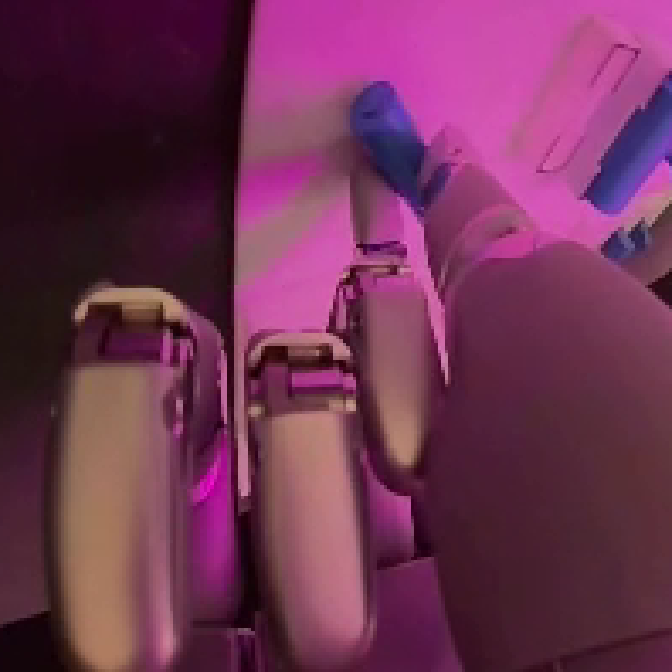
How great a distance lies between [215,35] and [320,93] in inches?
1.16

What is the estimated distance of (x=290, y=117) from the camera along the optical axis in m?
0.112

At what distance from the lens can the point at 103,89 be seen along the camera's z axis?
0.091 metres

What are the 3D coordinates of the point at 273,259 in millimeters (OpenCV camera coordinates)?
(-21, -20, 153)

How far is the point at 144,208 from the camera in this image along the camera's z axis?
0.119m

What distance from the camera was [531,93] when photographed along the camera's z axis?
14.0 cm

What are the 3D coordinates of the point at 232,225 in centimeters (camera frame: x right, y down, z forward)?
(-3.2, -2.6, 13.8)

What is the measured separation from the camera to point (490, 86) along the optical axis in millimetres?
131

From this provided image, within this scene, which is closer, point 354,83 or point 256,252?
point 354,83

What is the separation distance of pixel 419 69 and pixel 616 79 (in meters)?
0.080

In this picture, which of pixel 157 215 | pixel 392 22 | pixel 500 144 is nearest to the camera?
pixel 392 22

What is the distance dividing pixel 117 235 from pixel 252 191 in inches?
1.54

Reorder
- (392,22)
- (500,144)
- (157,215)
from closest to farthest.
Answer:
1. (392,22)
2. (157,215)
3. (500,144)

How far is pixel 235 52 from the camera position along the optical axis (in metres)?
0.097

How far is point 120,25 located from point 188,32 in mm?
15

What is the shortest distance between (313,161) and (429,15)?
0.148 feet

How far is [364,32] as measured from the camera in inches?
3.95

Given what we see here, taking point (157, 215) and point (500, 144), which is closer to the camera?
point (157, 215)

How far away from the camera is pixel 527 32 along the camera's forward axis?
0.117m

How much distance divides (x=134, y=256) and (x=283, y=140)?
0.052 m

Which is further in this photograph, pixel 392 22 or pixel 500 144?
pixel 500 144

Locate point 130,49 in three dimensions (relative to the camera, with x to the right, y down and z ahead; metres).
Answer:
(-0.046, -0.045, 0.087)

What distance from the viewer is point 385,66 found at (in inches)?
4.34
